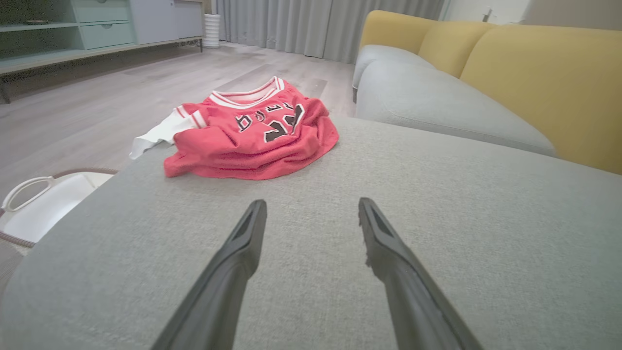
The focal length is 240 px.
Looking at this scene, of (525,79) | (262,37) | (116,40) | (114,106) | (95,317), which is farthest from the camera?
(262,37)

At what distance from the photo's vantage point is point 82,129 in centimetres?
102.6

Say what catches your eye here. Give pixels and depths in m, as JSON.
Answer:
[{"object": "yellow backrest", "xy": [535, 82], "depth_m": 0.876}]

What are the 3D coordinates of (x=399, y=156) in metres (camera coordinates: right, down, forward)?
(0.132, -0.043, 0.353)

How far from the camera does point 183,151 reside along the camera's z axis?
10.62 inches

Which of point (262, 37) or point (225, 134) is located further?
point (262, 37)

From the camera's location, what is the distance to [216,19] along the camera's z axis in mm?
2833

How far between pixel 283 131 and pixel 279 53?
3518mm

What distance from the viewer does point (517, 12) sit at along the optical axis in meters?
1.518

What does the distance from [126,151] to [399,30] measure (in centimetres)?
273.4

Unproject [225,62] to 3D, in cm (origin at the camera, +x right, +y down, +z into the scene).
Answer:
(-89.1, -128.0, 243.6)

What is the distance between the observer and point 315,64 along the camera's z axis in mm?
3040

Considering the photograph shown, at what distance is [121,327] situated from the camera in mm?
158

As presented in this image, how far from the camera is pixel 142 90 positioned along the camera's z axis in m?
1.490

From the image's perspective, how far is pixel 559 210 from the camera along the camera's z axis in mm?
293

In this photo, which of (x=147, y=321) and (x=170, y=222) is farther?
(x=170, y=222)

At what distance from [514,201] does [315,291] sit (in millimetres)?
285

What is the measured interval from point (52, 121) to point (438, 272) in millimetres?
1621
